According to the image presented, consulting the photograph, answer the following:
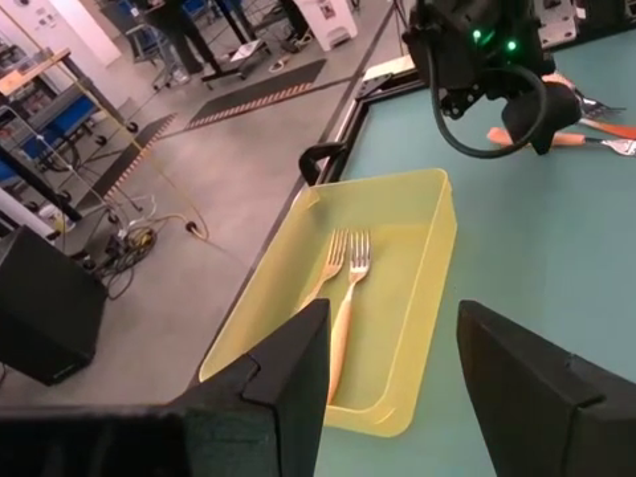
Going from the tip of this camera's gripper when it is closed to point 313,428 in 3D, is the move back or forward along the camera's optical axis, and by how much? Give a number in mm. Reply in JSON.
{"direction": "back", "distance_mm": 25}

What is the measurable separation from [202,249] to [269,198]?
484 mm

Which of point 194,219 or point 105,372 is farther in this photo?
point 194,219

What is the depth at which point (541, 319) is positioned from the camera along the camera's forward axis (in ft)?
1.059

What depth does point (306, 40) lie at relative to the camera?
14.156 ft

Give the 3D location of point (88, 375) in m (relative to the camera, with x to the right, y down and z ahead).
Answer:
(-1.117, 0.670, 2.179)

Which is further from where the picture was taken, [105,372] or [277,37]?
[277,37]

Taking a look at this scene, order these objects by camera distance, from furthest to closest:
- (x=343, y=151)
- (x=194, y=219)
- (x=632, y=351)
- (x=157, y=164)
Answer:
1. (x=157, y=164)
2. (x=194, y=219)
3. (x=343, y=151)
4. (x=632, y=351)

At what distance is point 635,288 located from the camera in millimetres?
303

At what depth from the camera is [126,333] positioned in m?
2.287

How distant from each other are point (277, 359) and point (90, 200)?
13.324 feet

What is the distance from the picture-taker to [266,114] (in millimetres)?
3483

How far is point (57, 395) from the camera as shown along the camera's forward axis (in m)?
2.184

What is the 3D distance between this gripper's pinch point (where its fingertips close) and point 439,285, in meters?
0.278

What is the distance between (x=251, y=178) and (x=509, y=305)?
8.523ft

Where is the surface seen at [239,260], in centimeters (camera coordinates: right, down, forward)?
(-40.1, 11.3, 225.6)

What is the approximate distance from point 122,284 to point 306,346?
2.854m

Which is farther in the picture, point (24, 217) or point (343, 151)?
point (24, 217)

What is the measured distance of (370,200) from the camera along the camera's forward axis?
475 millimetres

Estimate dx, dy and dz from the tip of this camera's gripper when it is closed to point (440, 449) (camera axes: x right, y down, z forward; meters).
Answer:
(0.067, 0.130, 0.187)

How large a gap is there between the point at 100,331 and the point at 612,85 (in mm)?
2572

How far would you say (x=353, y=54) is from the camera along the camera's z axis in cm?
349.4

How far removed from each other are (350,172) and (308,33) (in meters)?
4.228

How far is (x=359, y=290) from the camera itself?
0.444m

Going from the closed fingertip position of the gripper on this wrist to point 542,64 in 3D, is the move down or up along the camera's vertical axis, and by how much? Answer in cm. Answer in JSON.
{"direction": "up", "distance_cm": 18.2}

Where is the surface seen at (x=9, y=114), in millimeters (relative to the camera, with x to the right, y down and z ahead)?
(-1879, -759, 2789)

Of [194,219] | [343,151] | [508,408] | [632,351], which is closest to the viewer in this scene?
[508,408]
